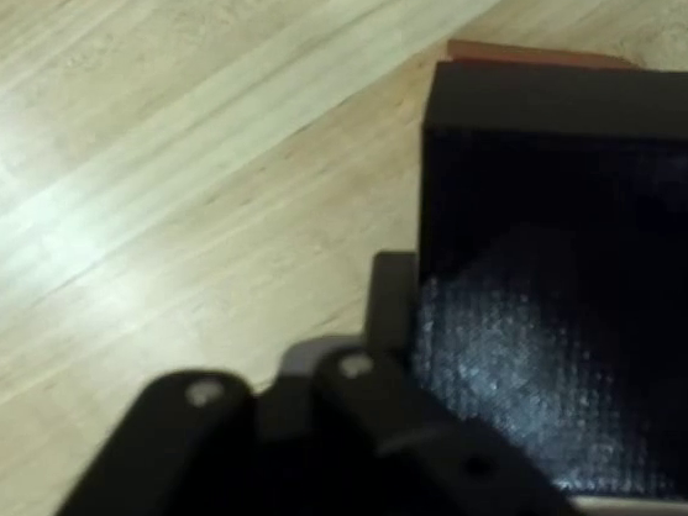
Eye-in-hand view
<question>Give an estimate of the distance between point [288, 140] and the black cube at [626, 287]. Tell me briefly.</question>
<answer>Around 14.8cm.</answer>
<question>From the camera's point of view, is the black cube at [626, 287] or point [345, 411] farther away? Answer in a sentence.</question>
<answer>The black cube at [626, 287] is deeper.</answer>
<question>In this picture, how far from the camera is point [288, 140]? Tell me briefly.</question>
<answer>Somewhere near 27.0cm.</answer>
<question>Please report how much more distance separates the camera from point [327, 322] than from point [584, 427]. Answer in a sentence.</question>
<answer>That's about 13.8cm.</answer>
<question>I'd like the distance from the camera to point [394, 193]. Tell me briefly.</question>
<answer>Around 27.1cm.</answer>
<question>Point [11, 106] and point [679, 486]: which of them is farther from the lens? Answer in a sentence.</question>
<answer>Point [11, 106] is farther.</answer>
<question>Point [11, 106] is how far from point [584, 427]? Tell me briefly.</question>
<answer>Just about 20.1cm.</answer>
